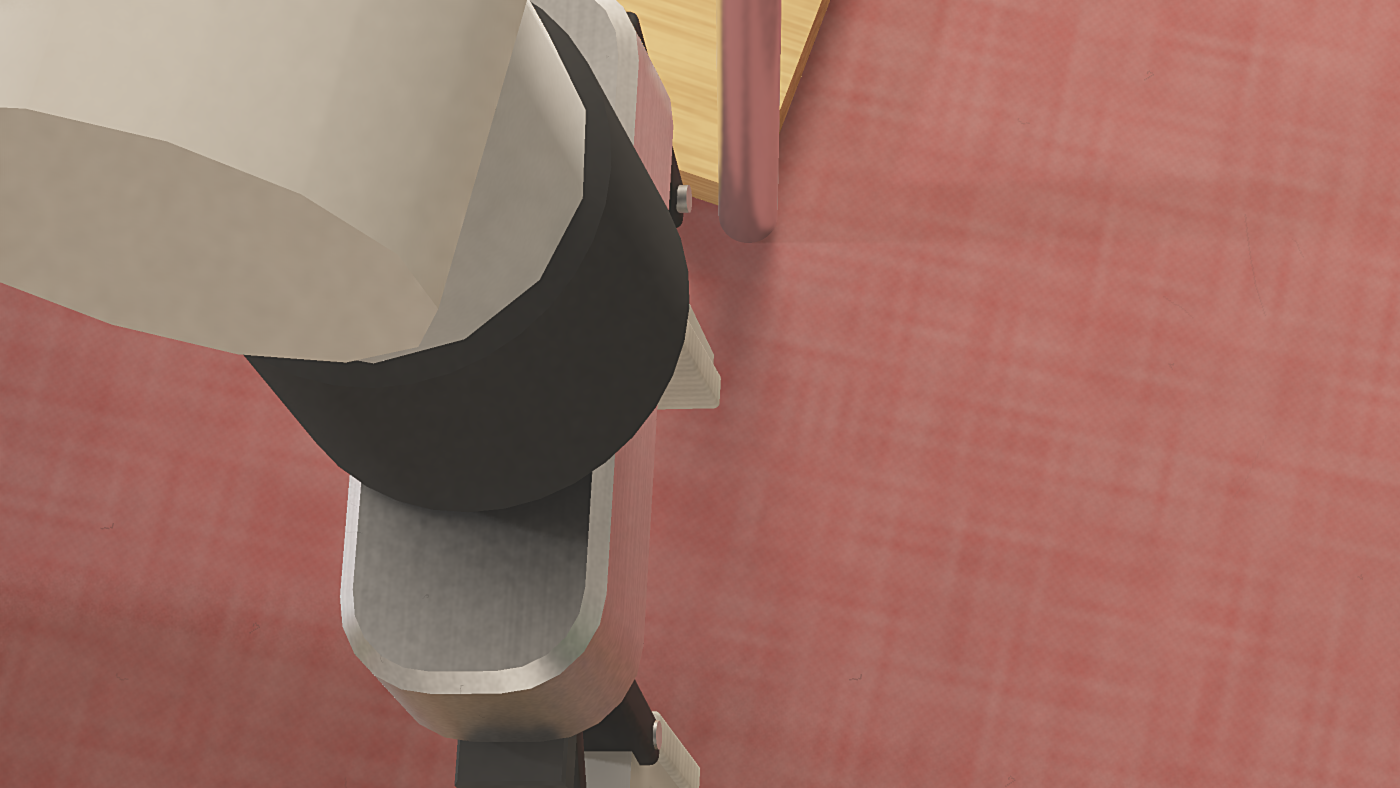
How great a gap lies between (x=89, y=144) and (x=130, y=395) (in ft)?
2.235

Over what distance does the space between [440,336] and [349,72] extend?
0.091 meters

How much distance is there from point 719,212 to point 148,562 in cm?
16.7

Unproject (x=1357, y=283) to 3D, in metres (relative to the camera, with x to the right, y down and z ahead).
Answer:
(0.165, -0.028, 1.215)

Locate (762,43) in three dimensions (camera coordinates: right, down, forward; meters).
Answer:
(0.014, -0.080, 1.099)

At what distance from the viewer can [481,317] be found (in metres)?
0.622

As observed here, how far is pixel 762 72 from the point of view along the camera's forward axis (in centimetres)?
111.5

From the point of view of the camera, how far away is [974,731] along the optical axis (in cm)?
117.9

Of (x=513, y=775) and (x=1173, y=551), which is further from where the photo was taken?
(x=1173, y=551)

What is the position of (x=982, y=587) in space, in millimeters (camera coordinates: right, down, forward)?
(69, 48, 1191)

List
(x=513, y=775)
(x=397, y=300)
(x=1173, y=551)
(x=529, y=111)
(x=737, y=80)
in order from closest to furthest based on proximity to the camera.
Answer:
(x=397, y=300) → (x=529, y=111) → (x=513, y=775) → (x=737, y=80) → (x=1173, y=551)

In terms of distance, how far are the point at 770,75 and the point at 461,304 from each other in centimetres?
51.0

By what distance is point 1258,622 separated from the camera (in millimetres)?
1187

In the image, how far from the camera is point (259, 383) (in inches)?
47.60

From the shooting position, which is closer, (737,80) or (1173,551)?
(737,80)

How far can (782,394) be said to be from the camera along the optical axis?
120.7 cm

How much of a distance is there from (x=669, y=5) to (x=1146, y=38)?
0.403ft

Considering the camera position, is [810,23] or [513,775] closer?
[513,775]

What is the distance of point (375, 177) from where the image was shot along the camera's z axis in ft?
1.766

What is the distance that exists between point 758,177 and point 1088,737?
158mm

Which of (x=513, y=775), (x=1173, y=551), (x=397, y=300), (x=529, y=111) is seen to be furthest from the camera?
(x=1173, y=551)

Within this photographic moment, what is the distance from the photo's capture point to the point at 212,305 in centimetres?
57.5

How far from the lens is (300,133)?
531 millimetres
